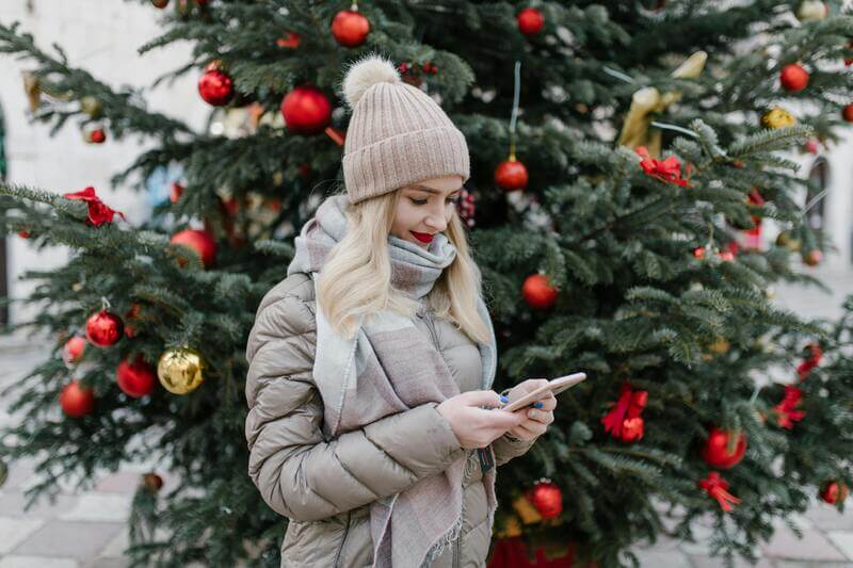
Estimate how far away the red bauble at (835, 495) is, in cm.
256.2
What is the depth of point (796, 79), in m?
2.416
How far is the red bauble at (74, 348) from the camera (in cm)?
239.7
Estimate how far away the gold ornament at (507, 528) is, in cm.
252.3
